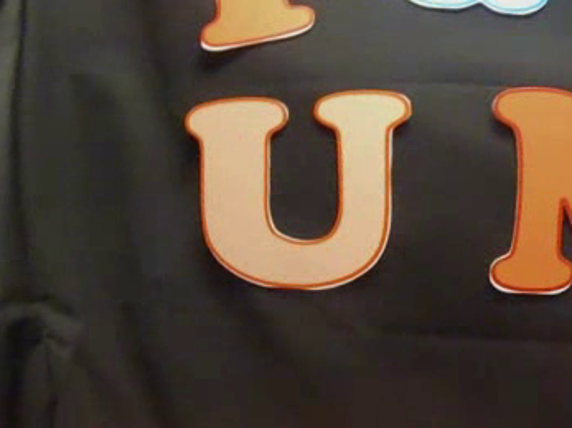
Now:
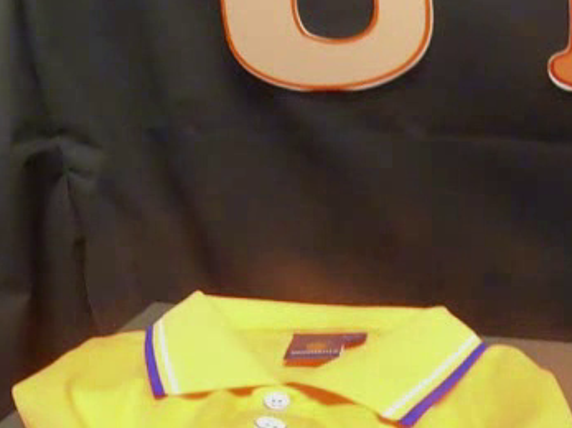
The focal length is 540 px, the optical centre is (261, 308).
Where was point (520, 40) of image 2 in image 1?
[467, 240]
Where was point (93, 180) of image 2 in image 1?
[69, 348]
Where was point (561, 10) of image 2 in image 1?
[508, 212]
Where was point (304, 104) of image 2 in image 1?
[268, 298]
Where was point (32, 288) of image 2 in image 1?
out of view
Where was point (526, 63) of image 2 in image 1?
[471, 266]
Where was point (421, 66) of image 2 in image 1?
[375, 270]
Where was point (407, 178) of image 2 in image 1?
[356, 370]
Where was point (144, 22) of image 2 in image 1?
[129, 199]
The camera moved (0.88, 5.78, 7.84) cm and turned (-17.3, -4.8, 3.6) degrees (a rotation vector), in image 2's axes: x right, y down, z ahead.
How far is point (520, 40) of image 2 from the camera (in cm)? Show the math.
Same point in image 1: (467, 240)
Lens distortion: too large to triangulate
Estimated depth ~ 54.0 cm
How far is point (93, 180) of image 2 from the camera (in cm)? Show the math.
Same point in image 1: (69, 348)
Lens distortion: too large to triangulate
Estimated depth ~ 82.0 cm
